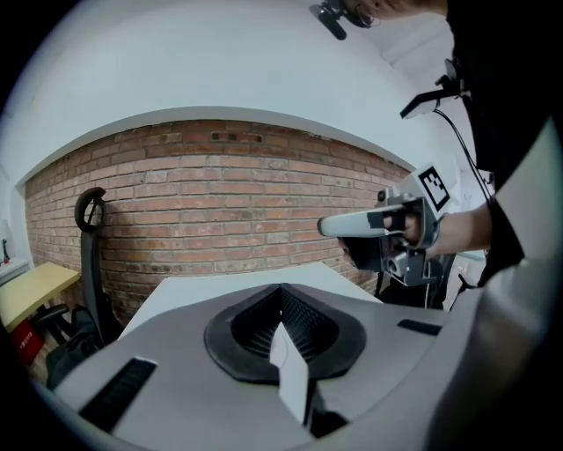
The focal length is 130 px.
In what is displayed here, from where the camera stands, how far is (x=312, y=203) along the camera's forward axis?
2.176 feet

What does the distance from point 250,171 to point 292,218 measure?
0.289m

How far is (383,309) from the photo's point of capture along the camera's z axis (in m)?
0.060

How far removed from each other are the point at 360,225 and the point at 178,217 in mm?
622

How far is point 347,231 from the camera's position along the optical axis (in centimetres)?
13.7

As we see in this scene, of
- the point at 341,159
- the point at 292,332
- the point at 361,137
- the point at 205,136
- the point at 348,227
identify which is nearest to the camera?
the point at 292,332

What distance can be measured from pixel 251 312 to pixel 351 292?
0.499 metres

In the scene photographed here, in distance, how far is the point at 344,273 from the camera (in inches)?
31.86

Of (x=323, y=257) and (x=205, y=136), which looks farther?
(x=323, y=257)

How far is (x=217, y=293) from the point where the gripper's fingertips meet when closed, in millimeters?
461

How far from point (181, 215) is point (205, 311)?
0.563 meters

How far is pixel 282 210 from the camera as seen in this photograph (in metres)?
0.617

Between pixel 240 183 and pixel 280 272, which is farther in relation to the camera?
pixel 280 272

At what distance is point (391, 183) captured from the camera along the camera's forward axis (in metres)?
0.891

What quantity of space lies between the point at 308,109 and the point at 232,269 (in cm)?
77.8

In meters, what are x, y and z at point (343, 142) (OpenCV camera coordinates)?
(0.371, -0.491, 0.683)

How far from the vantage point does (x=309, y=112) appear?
0.457 meters

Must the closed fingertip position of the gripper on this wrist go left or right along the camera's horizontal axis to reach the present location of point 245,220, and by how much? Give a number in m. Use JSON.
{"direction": "left", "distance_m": 0.164}

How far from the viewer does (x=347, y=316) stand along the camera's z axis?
60mm

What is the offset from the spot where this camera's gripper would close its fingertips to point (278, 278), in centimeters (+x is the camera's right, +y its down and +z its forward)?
(-2.2, 19.0, 45.4)

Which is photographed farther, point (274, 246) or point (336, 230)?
point (274, 246)

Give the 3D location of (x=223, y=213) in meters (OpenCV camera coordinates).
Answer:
(-0.248, -0.044, 0.535)

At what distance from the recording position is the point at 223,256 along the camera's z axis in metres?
0.555

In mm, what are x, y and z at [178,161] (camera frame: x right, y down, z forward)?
(-434, -262, 446)

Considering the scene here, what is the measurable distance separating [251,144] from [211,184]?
248 millimetres

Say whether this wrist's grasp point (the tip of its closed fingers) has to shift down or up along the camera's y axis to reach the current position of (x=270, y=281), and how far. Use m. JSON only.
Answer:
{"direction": "down", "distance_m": 0.195}

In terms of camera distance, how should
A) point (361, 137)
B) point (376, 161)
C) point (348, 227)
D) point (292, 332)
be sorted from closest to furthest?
point (292, 332) < point (348, 227) < point (361, 137) < point (376, 161)
